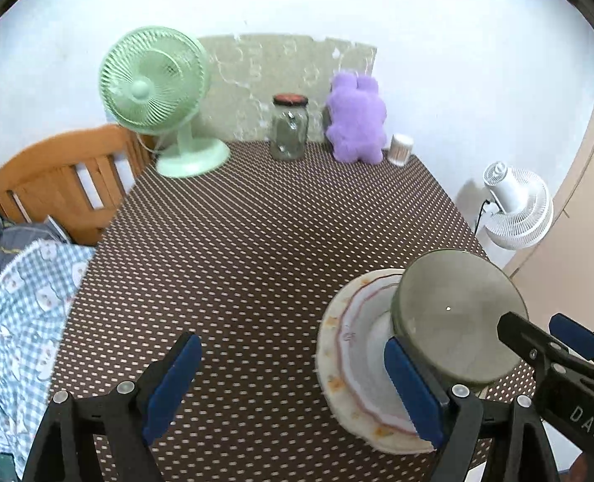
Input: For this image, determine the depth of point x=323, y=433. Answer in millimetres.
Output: 192
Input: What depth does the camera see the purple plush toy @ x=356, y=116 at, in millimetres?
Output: 485
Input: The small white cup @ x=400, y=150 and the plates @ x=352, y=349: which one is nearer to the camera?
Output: plates
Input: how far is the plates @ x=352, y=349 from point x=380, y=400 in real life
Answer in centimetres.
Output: 5
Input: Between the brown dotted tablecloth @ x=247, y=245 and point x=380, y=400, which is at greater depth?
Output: brown dotted tablecloth @ x=247, y=245
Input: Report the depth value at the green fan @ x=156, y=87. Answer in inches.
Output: 12
